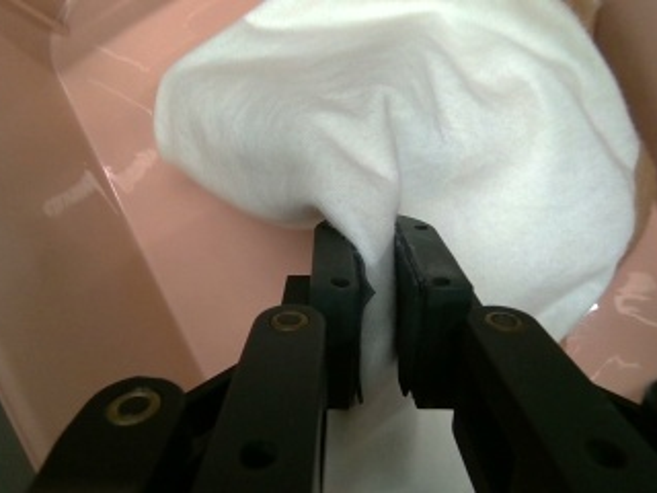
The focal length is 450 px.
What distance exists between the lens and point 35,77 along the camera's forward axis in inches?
6.49

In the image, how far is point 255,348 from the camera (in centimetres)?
6.8

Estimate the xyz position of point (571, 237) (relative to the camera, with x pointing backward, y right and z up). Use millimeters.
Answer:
(-136, 75, 3)

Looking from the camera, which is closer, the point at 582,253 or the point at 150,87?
the point at 582,253

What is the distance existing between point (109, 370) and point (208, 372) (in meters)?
0.046

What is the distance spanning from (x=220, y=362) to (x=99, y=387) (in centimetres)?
5.2

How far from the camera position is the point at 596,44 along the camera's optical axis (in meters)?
0.160

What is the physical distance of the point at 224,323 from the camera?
172mm

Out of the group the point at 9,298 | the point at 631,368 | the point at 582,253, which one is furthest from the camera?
the point at 631,368

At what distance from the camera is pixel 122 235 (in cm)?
16.9

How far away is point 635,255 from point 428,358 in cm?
11.9

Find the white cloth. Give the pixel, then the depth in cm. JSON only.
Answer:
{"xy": [438, 132], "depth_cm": 13.6}

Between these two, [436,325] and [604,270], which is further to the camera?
[604,270]

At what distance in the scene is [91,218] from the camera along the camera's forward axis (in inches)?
6.20

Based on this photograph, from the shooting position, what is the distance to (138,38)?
176 millimetres

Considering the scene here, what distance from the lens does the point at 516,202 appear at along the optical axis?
13.6cm

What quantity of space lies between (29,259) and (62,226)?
21 mm

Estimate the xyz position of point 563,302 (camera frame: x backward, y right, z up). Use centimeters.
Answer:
(-14.0, 7.5, -1.8)
